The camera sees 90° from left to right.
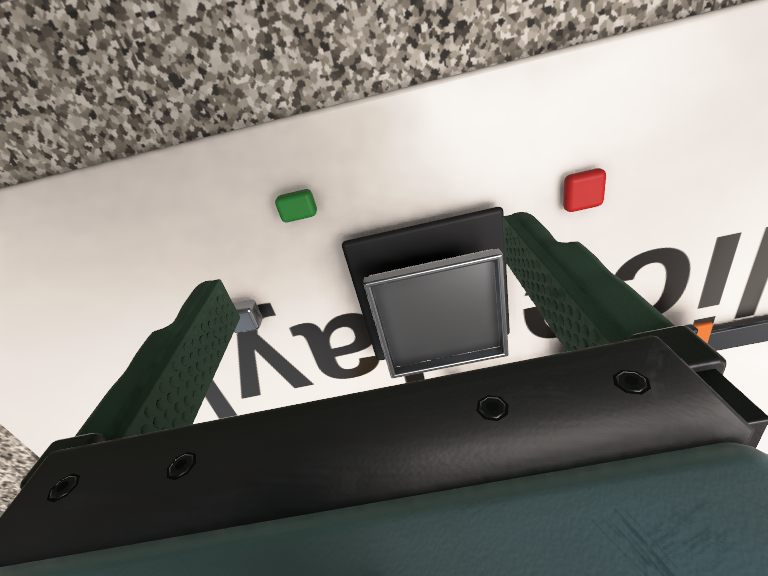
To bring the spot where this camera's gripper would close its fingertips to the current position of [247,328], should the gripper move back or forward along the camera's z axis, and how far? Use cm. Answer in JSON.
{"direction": "forward", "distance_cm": 18.5}

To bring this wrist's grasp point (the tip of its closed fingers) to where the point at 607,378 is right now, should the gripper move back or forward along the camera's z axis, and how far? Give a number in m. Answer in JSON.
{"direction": "back", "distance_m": 0.094}

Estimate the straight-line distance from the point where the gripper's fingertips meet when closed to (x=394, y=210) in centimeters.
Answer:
16.4

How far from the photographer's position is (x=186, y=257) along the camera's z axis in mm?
318

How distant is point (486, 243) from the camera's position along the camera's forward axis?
12.11 inches

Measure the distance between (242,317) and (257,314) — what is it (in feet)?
0.04

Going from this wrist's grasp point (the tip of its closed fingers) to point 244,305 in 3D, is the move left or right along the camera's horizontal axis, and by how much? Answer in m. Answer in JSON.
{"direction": "left", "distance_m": 0.113}

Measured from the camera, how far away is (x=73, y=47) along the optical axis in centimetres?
24.5

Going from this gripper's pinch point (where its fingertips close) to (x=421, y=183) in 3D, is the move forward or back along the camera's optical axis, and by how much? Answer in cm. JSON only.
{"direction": "forward", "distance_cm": 14.3}

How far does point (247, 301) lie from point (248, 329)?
0.03m

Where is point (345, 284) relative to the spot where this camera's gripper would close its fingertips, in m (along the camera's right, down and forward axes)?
(-0.026, 0.004, 0.188)

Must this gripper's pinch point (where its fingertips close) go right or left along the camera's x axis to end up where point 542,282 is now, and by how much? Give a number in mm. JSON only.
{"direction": "right", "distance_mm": 56}

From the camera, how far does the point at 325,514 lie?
50 millimetres

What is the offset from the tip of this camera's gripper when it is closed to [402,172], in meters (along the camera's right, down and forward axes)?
(0.022, -0.080, 0.138)

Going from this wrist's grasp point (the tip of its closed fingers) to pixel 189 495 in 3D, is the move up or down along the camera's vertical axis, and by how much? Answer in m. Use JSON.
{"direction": "down", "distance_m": 0.038}

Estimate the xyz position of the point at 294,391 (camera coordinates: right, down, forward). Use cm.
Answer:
(-9.5, 11.0, 40.7)

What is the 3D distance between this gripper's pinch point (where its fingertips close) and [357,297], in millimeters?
181

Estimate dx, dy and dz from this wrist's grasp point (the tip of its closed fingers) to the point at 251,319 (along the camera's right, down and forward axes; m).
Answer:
(-0.107, 0.035, 0.181)

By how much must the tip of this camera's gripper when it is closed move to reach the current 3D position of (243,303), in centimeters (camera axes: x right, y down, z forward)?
(-11.5, 2.1, 18.3)
